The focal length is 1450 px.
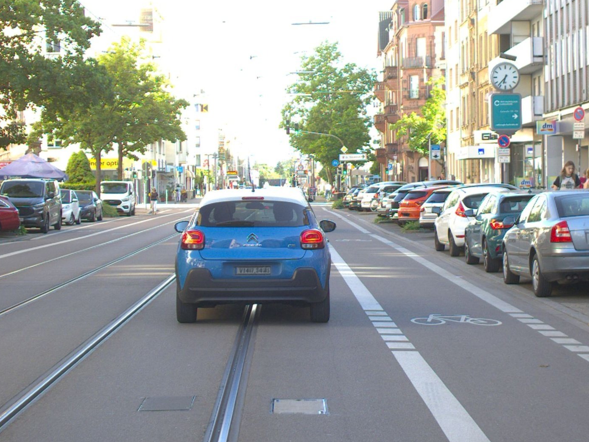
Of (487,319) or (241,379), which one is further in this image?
(487,319)

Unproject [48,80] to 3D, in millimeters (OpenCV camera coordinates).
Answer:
(-8082, -4576, 47708)

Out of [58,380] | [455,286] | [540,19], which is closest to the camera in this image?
[58,380]

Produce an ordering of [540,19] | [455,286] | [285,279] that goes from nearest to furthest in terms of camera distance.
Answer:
[285,279], [455,286], [540,19]

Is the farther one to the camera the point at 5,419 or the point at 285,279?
the point at 285,279

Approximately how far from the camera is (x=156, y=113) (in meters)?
75.7

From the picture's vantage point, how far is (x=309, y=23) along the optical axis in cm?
6197

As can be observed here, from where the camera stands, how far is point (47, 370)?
12.1 m

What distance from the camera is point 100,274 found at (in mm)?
25679

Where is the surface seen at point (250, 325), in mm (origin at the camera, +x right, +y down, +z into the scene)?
(-479, 1133, 15833)

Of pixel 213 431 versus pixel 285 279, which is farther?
pixel 285 279

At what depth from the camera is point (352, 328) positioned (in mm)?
15716

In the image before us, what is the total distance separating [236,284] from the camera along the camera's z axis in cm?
1509

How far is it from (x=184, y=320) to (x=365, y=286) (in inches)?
229

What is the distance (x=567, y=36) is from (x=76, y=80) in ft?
86.3

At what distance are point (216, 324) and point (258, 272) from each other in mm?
1152

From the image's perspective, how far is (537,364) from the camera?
42.0 feet

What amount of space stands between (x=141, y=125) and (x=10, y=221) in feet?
102

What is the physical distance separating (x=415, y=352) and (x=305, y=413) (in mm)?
3825

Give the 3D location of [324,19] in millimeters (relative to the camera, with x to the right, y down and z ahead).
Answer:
(1273, -8564, 62084)

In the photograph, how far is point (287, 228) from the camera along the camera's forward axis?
49.9 feet

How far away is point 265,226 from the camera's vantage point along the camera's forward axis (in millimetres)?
15385

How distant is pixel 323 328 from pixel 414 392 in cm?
476
